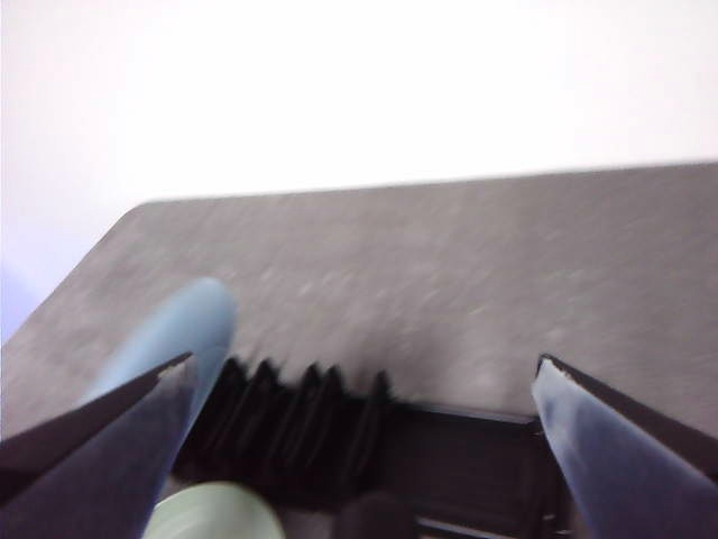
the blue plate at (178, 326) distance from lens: 0.432 m
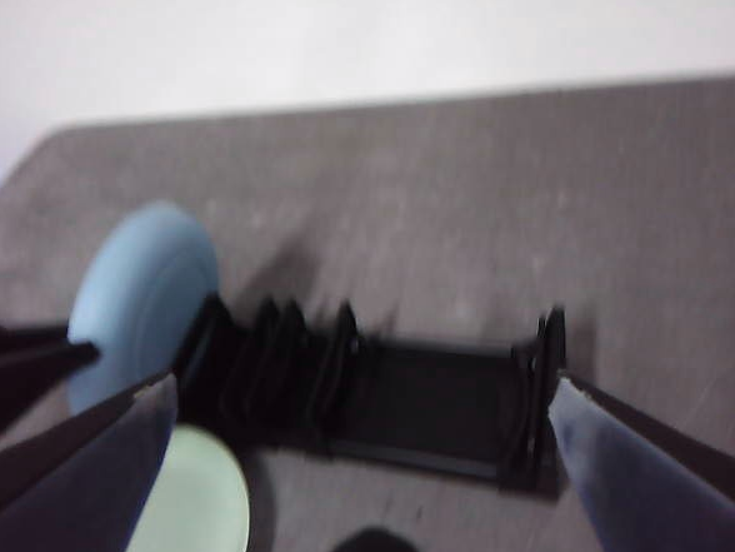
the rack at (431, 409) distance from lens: 0.465 m
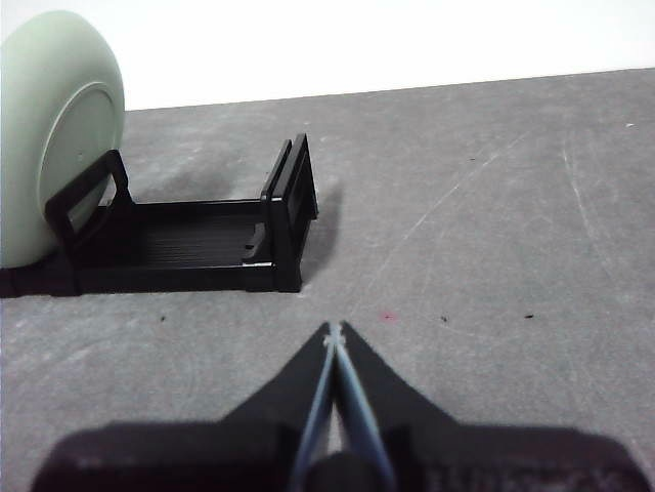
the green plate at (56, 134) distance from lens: 0.309 m
